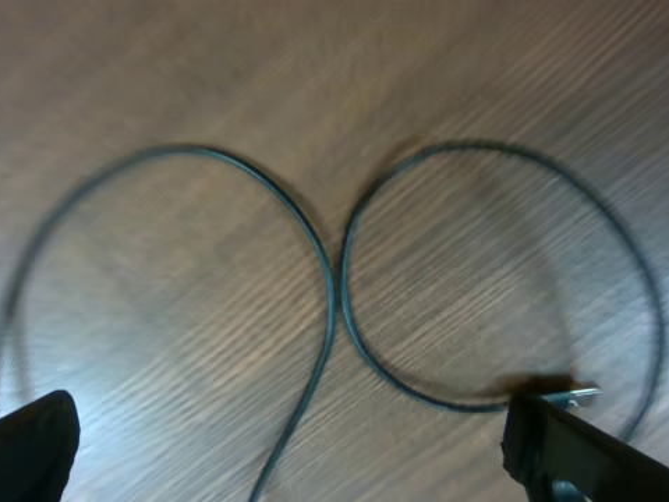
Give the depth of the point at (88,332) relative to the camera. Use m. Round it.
About 0.19 m.
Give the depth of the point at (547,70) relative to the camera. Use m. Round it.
About 0.19 m.
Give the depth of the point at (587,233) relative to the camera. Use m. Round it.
About 0.20 m.
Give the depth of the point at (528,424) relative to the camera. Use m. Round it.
About 0.09 m.
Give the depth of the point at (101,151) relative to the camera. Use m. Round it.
About 0.19 m.
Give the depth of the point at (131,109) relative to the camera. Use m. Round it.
About 0.19 m.
